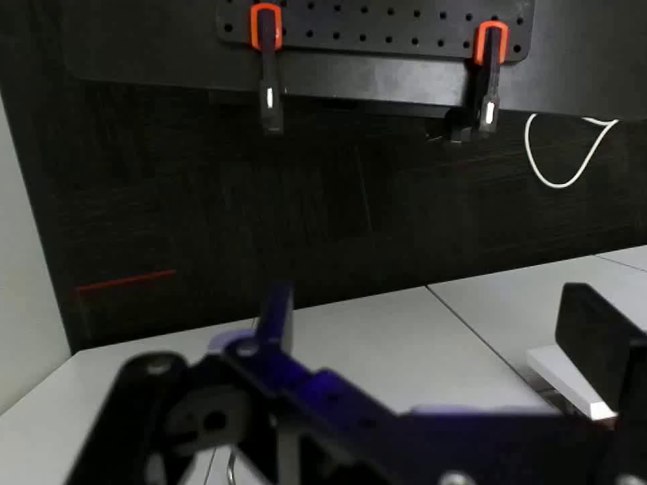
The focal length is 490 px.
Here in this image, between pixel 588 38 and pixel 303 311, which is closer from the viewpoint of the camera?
pixel 588 38

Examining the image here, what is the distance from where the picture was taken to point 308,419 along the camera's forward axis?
0.09 meters

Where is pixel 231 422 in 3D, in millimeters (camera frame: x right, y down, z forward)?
(-22, 42, 116)

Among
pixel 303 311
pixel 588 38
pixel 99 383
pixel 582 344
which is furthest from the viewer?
pixel 303 311

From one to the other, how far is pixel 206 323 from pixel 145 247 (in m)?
0.27

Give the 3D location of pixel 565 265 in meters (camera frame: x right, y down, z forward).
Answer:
(0.614, 0.057, 1.244)

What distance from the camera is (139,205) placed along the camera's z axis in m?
1.35

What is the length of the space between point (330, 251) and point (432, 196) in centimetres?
32.4

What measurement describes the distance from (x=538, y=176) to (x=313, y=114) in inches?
25.96

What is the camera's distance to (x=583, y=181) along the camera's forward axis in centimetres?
140.9

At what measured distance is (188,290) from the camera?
1.40 metres

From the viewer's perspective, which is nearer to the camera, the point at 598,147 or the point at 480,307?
the point at 480,307

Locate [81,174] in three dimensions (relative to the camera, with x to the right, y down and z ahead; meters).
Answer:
(-0.648, -0.183, 1.339)

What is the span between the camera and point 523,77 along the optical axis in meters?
0.52

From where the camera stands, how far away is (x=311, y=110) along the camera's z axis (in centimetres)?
132.7

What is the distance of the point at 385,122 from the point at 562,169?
0.53 metres

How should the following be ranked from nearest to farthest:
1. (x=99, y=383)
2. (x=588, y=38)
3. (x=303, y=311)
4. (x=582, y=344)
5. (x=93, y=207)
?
(x=582, y=344), (x=588, y=38), (x=99, y=383), (x=303, y=311), (x=93, y=207)

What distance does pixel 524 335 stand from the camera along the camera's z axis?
0.85 meters

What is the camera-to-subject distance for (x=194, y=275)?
4.557ft

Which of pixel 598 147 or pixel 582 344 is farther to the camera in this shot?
pixel 598 147

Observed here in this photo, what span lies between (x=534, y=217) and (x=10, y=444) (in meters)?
1.32

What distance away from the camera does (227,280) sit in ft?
4.58

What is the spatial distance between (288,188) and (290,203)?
0.04 metres
